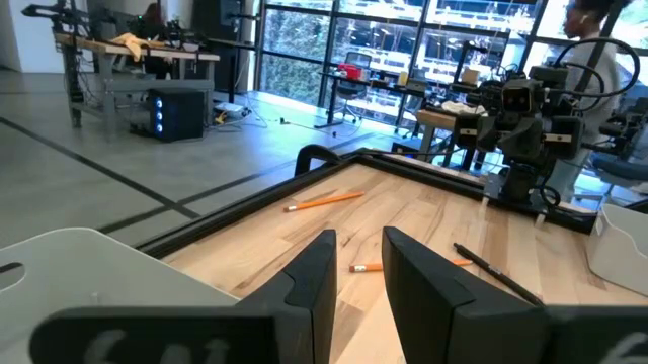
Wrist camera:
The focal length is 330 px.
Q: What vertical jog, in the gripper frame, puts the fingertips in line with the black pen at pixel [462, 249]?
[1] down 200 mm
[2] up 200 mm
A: [1]
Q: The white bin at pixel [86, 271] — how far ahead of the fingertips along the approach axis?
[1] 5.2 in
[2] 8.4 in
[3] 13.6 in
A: [1]
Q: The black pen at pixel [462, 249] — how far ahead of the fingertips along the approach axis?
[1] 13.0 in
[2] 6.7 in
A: [1]
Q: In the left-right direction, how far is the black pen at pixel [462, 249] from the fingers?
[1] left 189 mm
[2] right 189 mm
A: [2]
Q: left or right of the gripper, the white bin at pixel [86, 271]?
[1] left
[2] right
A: [1]
